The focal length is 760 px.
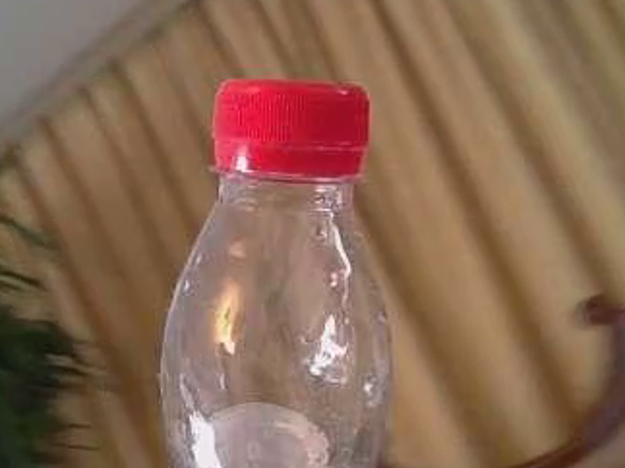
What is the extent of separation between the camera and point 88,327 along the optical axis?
2663 mm

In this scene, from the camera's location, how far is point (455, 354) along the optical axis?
2230mm

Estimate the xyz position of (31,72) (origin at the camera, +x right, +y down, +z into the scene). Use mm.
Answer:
(-897, -518, 2399)

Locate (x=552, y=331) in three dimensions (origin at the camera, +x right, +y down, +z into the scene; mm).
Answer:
(647, 270, 2130)

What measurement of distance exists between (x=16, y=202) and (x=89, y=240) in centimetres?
37.3

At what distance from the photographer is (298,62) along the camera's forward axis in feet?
7.90

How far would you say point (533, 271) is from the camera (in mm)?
2148

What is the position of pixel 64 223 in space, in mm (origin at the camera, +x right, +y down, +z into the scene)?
(-912, -42, 2731)

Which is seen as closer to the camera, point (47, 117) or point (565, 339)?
point (565, 339)

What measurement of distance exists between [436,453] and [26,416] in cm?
116.7

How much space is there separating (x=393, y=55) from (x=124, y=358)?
1.35 metres

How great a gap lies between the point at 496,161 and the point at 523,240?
230 millimetres

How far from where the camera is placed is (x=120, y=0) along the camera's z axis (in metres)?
2.29

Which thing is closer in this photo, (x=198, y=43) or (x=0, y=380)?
(x=0, y=380)

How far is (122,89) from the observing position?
8.670 ft

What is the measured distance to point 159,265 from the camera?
2582 millimetres

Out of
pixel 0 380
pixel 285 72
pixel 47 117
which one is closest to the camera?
pixel 0 380

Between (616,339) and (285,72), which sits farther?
(285,72)

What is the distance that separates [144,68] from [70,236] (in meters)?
0.66

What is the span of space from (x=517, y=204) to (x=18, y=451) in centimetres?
152.7

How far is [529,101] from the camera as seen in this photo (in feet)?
7.03

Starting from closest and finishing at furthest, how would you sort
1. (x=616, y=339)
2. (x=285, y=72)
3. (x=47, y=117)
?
(x=616, y=339)
(x=285, y=72)
(x=47, y=117)

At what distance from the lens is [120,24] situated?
244.4 centimetres
